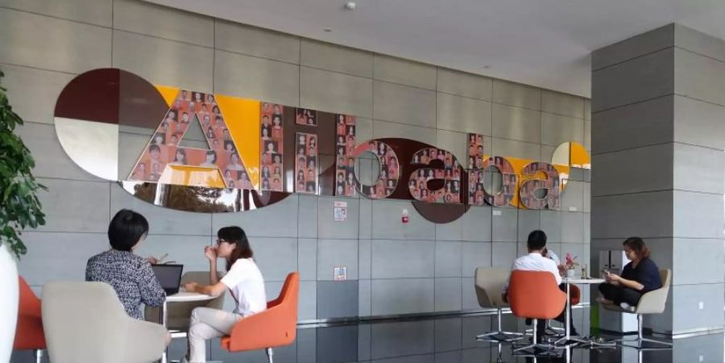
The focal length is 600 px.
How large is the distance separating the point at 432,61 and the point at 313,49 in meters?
2.00

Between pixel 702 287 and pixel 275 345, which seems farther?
pixel 702 287

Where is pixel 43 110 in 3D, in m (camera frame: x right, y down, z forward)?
(-3.43, -0.77, 6.40)

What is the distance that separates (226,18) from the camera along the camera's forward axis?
748cm

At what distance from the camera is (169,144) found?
23.2 ft

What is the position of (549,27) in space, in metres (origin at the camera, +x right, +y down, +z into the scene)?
(2.41, -1.99, 7.68)

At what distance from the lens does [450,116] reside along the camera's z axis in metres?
9.55

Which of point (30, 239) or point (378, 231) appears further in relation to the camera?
point (378, 231)

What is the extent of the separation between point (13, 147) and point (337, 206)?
194 inches

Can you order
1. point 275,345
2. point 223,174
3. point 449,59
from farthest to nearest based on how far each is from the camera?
point 449,59, point 223,174, point 275,345

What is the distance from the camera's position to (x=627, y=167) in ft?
25.9

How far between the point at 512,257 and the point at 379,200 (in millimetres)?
2879

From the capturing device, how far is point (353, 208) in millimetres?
8477

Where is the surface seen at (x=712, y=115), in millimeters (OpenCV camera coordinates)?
(4569, -857, 7781)

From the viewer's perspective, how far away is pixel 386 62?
29.4 feet

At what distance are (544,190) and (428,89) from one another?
2.95 metres

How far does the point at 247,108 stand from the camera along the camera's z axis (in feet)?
25.1

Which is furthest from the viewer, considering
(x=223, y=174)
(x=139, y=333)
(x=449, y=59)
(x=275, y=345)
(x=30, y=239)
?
(x=449, y=59)

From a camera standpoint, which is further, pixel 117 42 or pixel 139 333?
pixel 117 42

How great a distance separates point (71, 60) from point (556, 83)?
298 inches

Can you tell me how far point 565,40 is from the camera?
8156mm

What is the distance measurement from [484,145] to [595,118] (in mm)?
1999

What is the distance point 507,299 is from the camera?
612cm
